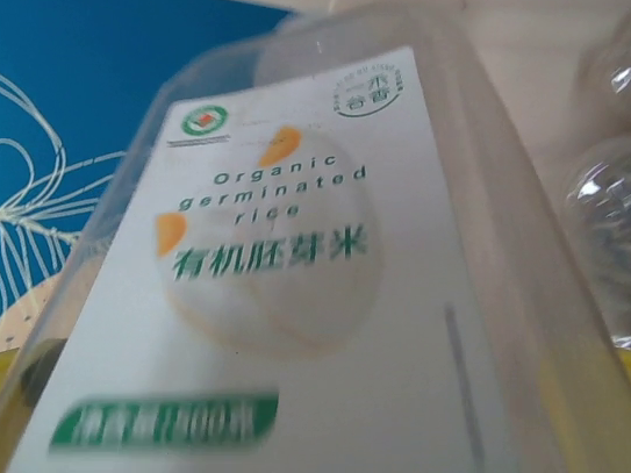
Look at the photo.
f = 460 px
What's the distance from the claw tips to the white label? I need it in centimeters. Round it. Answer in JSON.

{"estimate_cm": 4}

